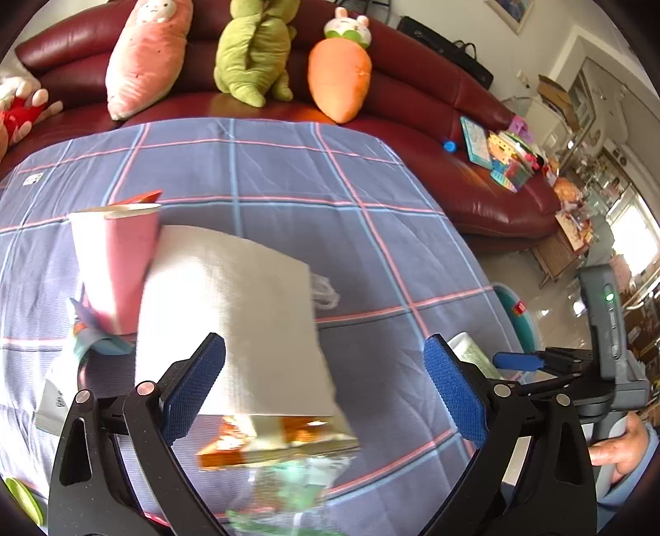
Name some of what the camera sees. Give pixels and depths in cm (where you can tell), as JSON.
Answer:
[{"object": "white paper napkin", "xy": [231, 322], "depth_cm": 14.0}, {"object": "pink paper cup", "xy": [120, 268], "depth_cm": 12.2}, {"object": "orange packet", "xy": [268, 445], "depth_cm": 11.1}, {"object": "dark red sofa", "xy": [433, 103], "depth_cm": 99.4}, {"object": "clear plastic wrapper", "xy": [288, 486]}]

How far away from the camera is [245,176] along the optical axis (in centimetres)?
31.4

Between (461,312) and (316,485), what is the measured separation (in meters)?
0.273

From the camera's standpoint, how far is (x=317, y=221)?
305mm

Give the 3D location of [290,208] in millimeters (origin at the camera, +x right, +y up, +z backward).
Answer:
(-39, 72, -303)

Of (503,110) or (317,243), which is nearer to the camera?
(317,243)

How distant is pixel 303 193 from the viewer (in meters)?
0.329

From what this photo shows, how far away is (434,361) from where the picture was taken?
97 millimetres

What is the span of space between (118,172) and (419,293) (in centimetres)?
43.8

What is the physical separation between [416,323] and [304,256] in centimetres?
14.3

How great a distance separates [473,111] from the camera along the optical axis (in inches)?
42.56

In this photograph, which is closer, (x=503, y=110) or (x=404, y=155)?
(x=404, y=155)

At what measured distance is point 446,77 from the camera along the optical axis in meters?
0.915

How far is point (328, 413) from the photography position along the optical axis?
0.143 m

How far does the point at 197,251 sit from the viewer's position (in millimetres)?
161

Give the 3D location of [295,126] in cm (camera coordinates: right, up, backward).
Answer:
(-5.4, 28.0, -44.6)

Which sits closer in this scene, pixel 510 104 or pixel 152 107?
pixel 152 107

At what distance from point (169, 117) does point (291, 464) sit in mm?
703
